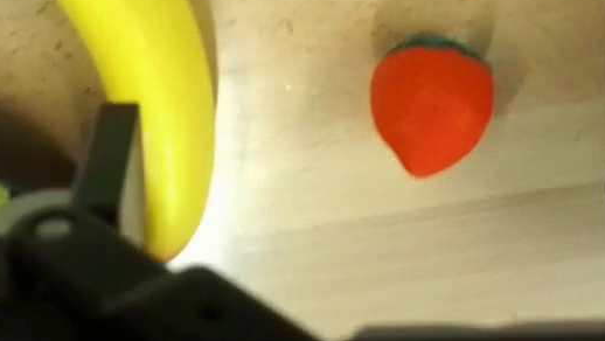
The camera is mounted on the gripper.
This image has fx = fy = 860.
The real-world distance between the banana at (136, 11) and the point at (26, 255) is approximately 17.7 centimeters.
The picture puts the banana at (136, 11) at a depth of 27.0 centimeters.
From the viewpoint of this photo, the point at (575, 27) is 31.2 centimeters away.
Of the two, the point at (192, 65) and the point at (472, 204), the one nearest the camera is the point at (192, 65).
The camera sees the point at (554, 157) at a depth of 34.5 centimeters.
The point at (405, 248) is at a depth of 36.9 centimeters.
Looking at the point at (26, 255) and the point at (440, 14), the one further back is the point at (440, 14).
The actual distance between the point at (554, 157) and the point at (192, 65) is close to 15.0 centimeters.
